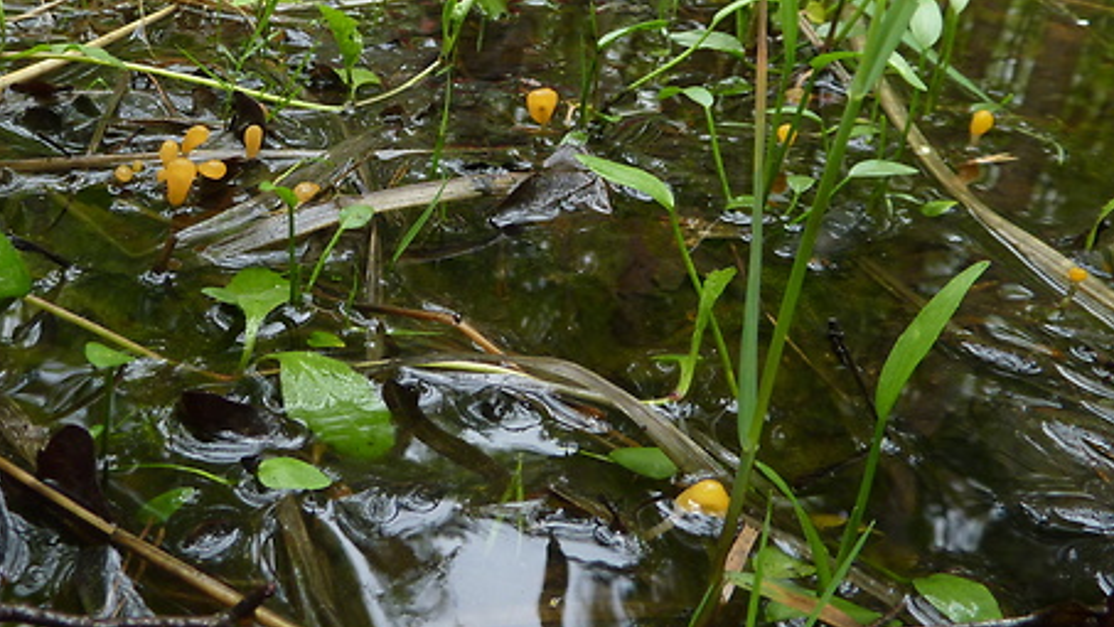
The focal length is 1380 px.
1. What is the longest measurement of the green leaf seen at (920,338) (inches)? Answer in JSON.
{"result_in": 1.4}
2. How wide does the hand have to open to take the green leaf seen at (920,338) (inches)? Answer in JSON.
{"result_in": 0.2}
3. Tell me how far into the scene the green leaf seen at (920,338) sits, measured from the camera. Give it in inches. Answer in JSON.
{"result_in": 10.3}
